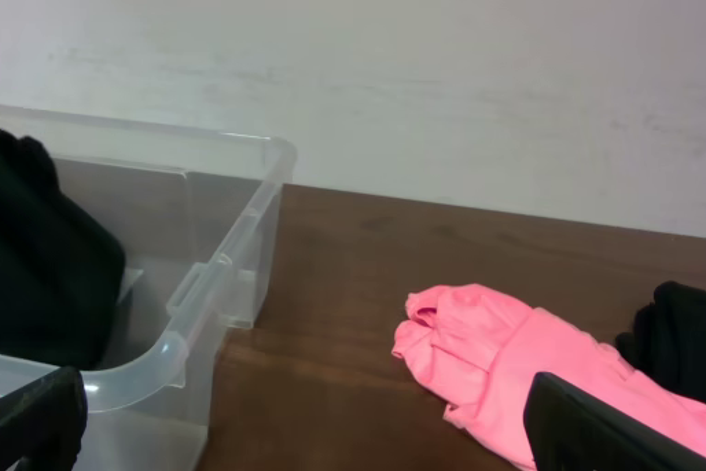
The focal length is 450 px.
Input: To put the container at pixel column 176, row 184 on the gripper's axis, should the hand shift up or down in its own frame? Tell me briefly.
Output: Go down.
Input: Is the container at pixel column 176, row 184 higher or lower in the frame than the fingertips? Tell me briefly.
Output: The container at pixel column 176, row 184 is higher in the frame.
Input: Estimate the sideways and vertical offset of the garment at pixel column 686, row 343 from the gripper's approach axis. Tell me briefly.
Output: It's 26.9 centimeters to the right and 12.3 centimeters down.
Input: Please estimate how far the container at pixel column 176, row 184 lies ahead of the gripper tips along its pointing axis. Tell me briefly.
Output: That'd be 31.0 centimeters.
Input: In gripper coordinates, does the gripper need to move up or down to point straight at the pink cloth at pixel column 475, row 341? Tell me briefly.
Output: Go down.
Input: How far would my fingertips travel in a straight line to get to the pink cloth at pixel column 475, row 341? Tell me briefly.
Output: roughly 23.7 centimeters
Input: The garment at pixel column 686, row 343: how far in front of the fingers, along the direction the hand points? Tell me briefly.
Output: Estimated 18.5 centimeters.
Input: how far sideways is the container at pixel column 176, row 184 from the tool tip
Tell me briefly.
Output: Estimate: 11.6 centimeters to the left.
